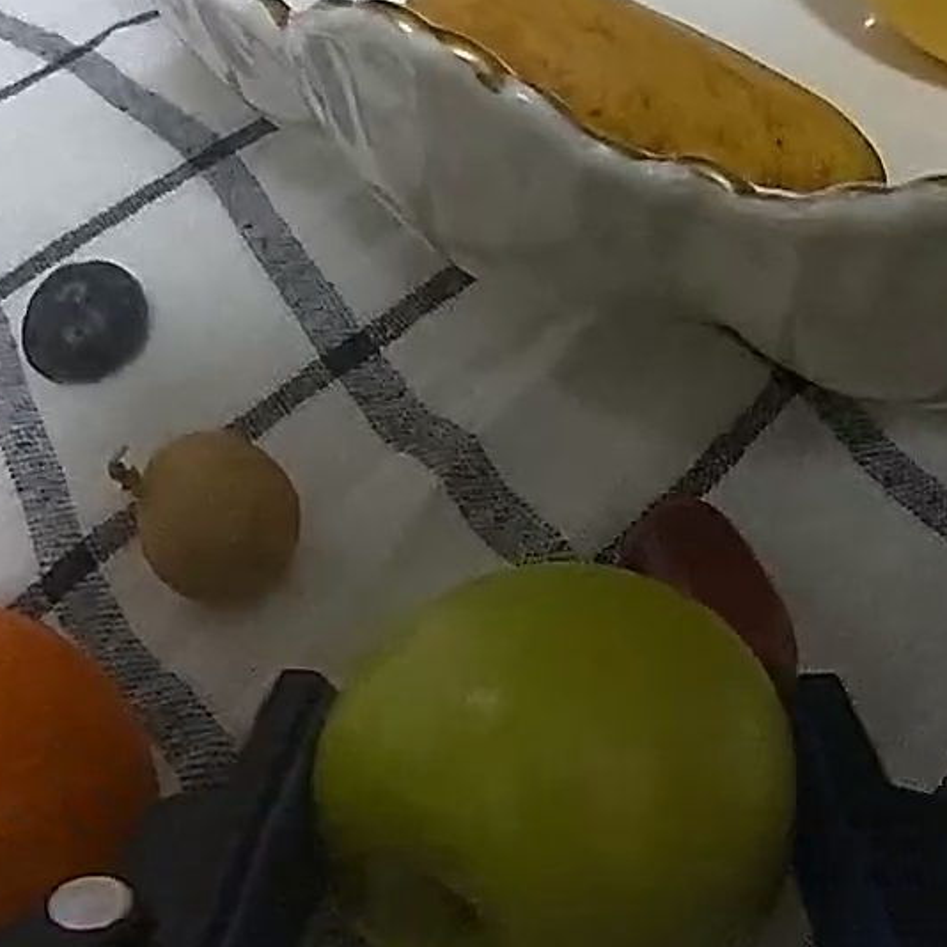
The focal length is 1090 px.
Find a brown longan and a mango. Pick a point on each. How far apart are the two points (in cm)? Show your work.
Brown longan: pixel (220, 513), depth ≈ 13.4 cm
Mango: pixel (660, 78), depth ≈ 14.1 cm
Gap across the image ≈ 8.1 cm
Depth gap = 14.1 - 13.4 = 0.7 cm
Straight-line distance = √(gap across the image² + depth gap²) = √(8.1² + 0.7²) = 8.1 cm
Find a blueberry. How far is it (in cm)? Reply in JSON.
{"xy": [87, 318], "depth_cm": 16.2}
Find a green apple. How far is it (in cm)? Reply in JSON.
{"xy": [554, 797], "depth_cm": 8.7}
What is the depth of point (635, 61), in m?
0.14
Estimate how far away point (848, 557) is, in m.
0.15
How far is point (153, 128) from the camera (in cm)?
20.8
